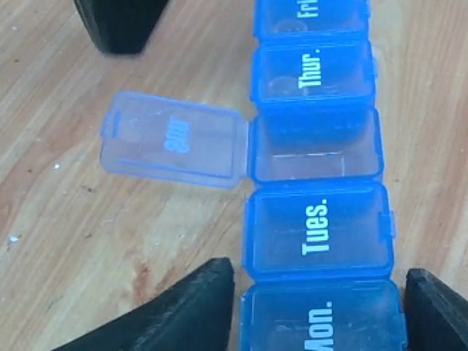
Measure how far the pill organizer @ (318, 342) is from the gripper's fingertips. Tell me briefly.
The straight-line distance between the gripper tips and the pill organizer @ (318, 342) is 2.8 cm.
